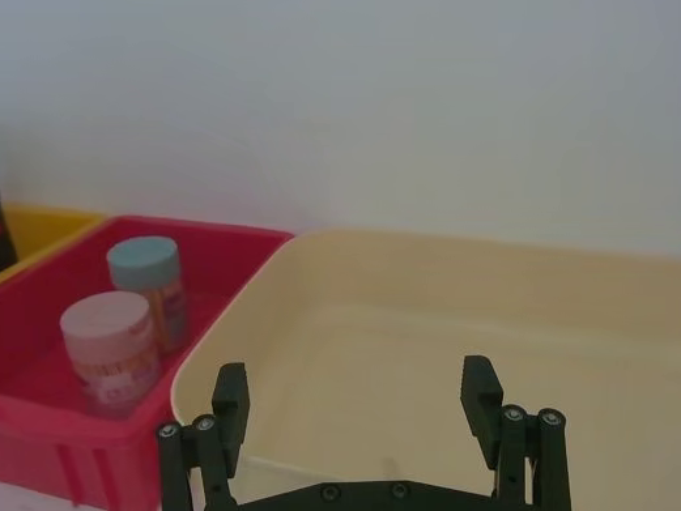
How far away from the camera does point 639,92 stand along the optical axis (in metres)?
0.31

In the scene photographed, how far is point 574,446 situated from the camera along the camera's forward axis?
0.997 ft

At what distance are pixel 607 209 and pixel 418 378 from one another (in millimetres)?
169

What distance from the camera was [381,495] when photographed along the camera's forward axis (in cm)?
10.9

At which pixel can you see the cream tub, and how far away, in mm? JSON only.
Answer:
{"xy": [354, 378], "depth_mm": 358}

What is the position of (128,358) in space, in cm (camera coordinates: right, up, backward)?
(-11.8, -5.8, -28.2)

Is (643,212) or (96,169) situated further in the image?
(96,169)

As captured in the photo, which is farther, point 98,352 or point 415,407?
point 415,407

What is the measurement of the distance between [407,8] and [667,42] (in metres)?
0.15

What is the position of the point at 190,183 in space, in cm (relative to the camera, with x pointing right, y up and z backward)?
(-13.0, 6.2, -44.3)

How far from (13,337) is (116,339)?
0.13 metres

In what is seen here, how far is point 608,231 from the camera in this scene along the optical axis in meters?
0.35

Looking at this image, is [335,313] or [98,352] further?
[335,313]

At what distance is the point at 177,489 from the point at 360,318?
0.974 feet

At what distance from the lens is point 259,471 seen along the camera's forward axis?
0.19 metres

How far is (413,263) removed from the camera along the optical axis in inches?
15.69

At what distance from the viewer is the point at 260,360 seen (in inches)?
13.65

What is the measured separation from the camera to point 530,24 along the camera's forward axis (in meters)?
0.31
